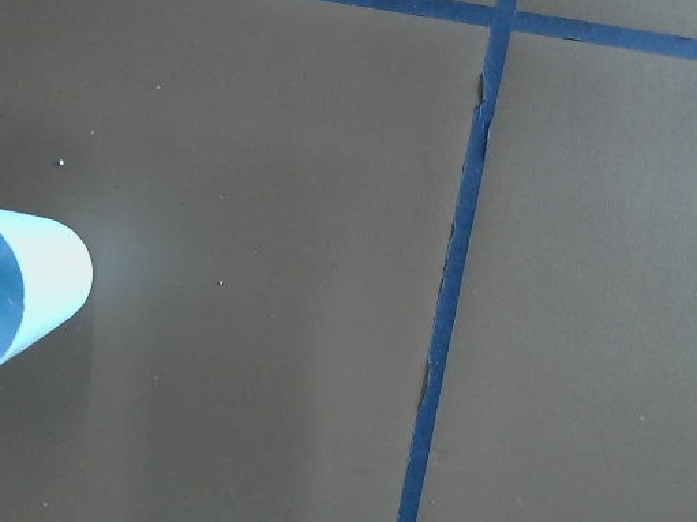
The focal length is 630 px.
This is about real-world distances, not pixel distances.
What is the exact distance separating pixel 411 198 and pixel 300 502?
0.568 feet

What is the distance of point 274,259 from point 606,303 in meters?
0.172

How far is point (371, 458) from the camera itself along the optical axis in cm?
33.9

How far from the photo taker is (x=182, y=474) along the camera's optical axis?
345mm

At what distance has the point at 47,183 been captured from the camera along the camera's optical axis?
33.4 cm

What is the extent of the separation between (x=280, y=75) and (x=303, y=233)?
3.24 inches

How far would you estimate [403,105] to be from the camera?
320 millimetres

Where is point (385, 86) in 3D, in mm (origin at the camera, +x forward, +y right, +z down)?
(319, 19, -89)

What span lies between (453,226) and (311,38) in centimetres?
12.1

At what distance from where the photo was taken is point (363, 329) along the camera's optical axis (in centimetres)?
33.2

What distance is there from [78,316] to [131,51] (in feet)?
0.474

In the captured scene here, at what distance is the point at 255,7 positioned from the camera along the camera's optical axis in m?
0.319

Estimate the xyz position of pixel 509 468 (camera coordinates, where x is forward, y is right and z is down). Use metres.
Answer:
(0.335, 0.084, 0.109)

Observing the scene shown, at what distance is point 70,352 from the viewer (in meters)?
0.342

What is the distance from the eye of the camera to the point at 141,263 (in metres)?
0.335

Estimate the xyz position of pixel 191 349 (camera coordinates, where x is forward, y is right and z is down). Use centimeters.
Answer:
(33.8, -8.4, 4.7)

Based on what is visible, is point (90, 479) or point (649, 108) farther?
point (90, 479)

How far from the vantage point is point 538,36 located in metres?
0.313

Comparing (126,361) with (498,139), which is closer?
(498,139)

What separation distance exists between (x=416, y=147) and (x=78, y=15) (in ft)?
0.622

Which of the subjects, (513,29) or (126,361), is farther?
(126,361)
